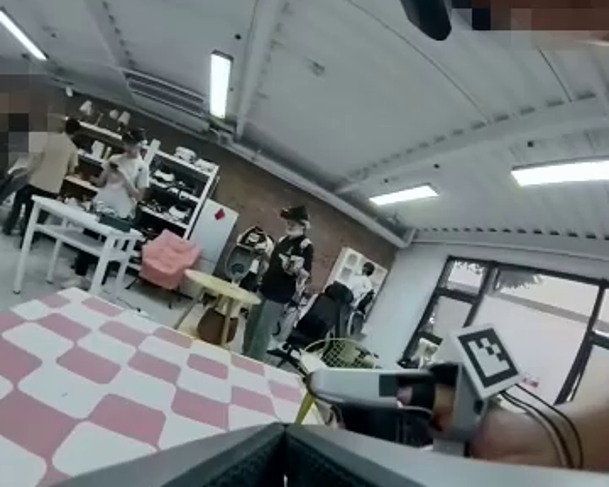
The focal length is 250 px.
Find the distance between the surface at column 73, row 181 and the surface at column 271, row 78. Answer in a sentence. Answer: Measured point to point, the surface at column 73, row 181 and the surface at column 271, row 78 are 3.18m apart.
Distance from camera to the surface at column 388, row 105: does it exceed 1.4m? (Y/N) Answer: Y
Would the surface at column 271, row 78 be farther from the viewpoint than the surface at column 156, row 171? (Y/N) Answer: N
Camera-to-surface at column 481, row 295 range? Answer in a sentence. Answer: The z-distance from the camera to the surface at column 481, row 295 is 3.60m.
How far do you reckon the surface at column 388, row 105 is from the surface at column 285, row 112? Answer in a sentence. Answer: The estimated distance from the surface at column 285, row 112 to the surface at column 388, row 105 is 1.41m.
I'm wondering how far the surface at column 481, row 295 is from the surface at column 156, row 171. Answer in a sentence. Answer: In the real scene, the surface at column 156, row 171 and the surface at column 481, row 295 are separated by 5.27m, point to point.
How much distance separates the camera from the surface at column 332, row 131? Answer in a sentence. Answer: The range from the camera to the surface at column 332, row 131 is 3.36m.
